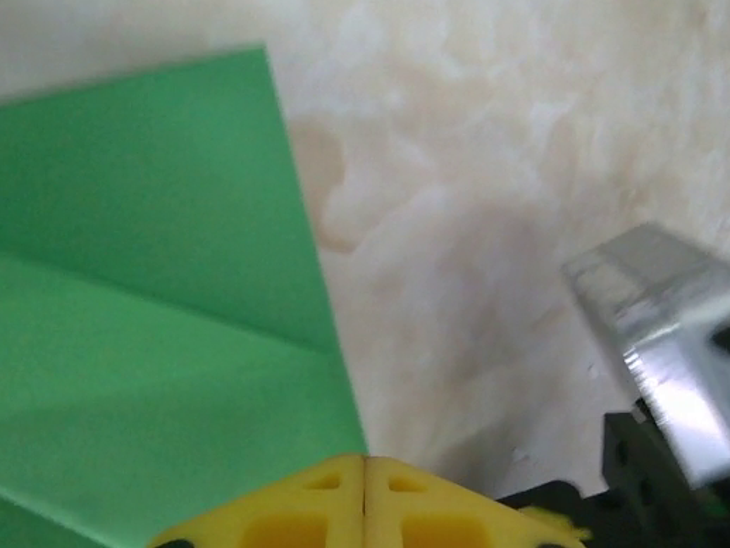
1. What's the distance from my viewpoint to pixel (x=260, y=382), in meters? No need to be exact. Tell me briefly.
In camera coordinates, pixel (x=260, y=382) has a depth of 0.11 meters.
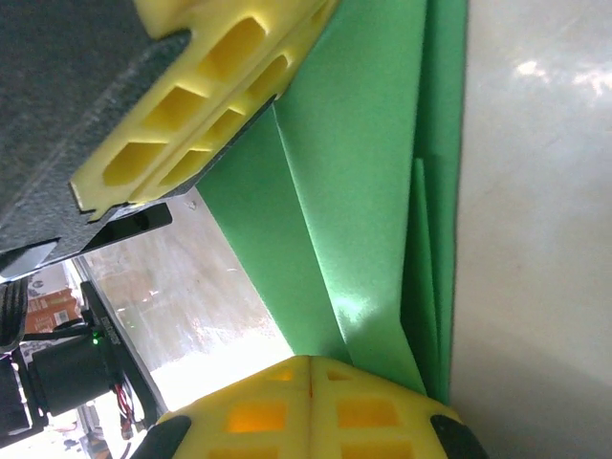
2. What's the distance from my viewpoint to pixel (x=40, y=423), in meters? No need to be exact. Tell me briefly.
In camera coordinates, pixel (x=40, y=423) has a depth of 0.31 meters.
